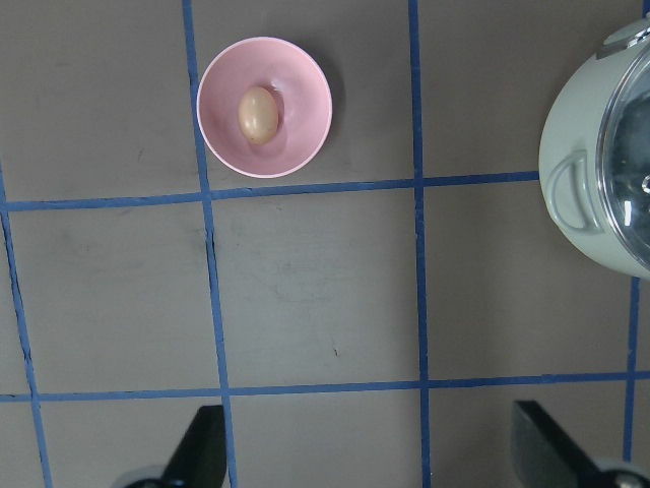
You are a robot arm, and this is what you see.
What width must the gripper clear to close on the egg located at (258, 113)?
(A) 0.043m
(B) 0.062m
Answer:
(A)
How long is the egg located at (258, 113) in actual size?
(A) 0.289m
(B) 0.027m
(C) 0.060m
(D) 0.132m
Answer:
(C)
